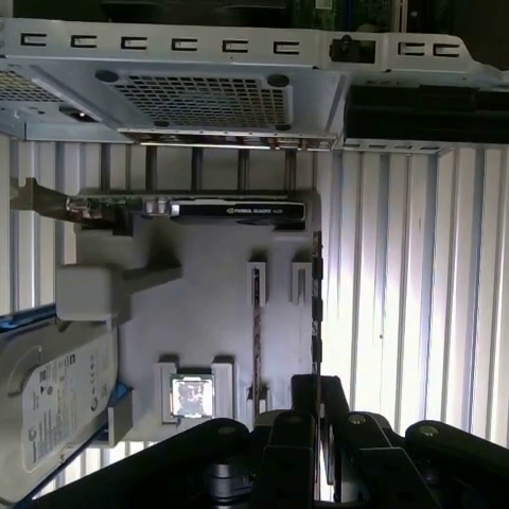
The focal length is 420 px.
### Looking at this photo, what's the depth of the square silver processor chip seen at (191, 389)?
13.6 in.

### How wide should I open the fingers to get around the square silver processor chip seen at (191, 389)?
1.4 in.

